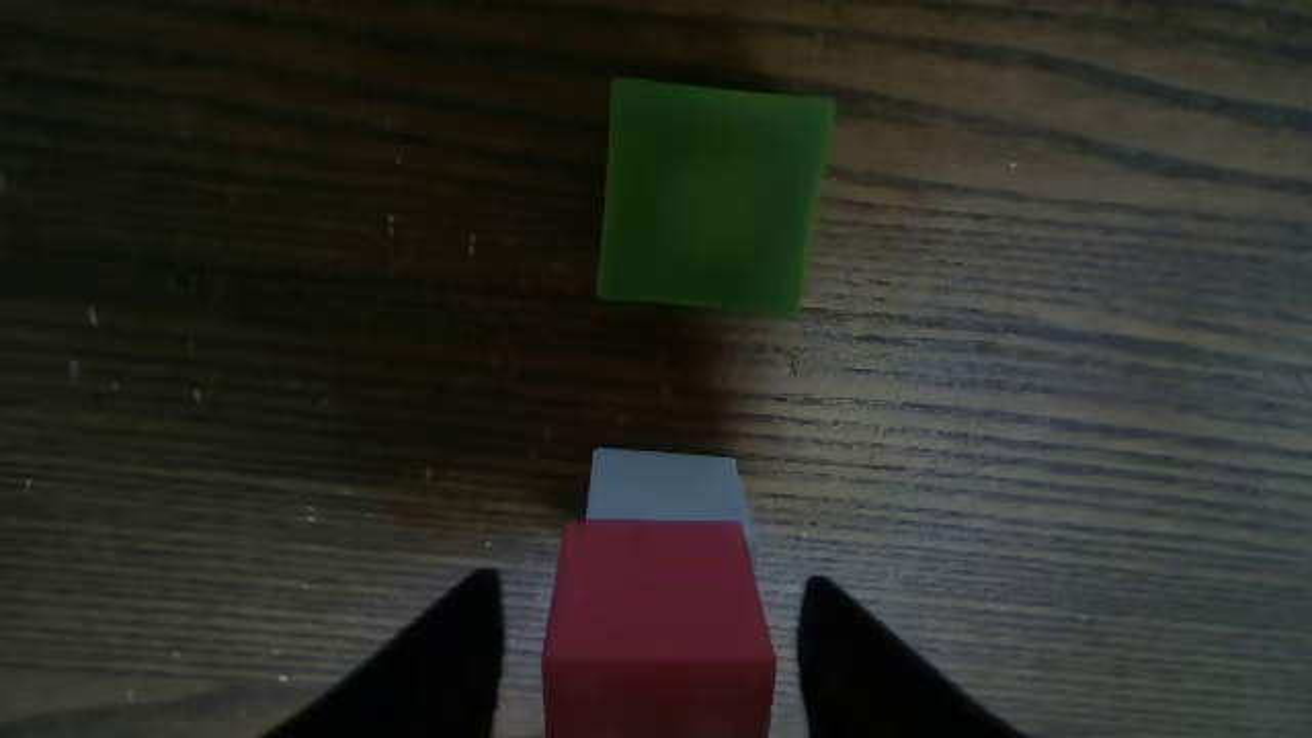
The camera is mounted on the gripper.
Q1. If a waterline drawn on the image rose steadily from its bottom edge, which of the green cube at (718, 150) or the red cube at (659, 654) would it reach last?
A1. the green cube

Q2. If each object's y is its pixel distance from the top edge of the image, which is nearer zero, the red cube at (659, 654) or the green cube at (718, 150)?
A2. the green cube

